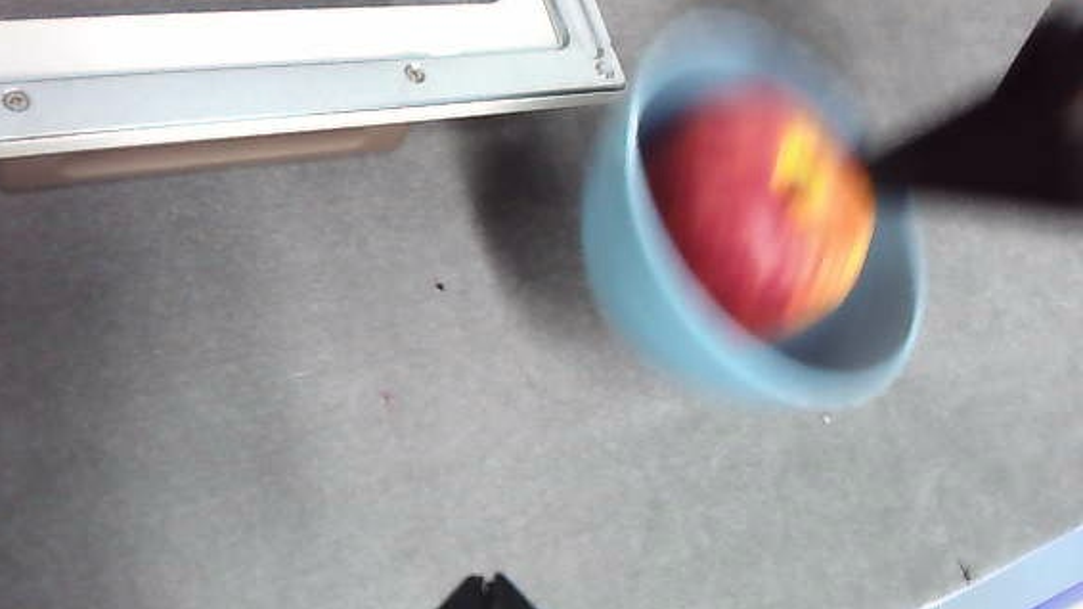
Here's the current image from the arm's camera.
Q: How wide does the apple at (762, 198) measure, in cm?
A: Roughly 6.6 centimeters
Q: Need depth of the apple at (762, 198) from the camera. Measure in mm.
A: Roughly 279 millimeters
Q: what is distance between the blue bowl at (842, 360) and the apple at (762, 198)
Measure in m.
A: Roughly 0.066 meters
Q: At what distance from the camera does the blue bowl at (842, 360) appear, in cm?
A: Roughly 30.3 centimeters
